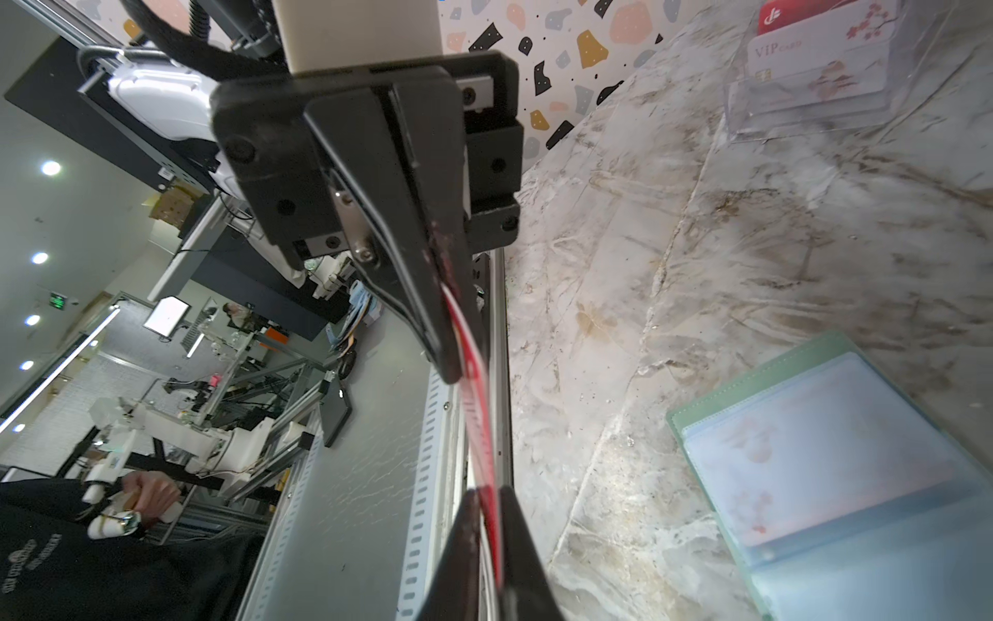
If they were matching objects, which would take up more pixels in this wrist-camera shot, the white flowered card seen at (816, 75) or the pinkish card seen at (795, 462)? the pinkish card
When listing objects in order starting from the image's left edge, does the pinkish card seen at (795, 462) come after or before the gripper? after
Which side of the pinkish card seen at (795, 462) is its near side to the gripper, right or left, as the camera sees it? left
If the robot grabbed at the view's centre and missed the white flowered card seen at (816, 75), on which side of the white flowered card seen at (816, 75) did that attempt land, right or left? left
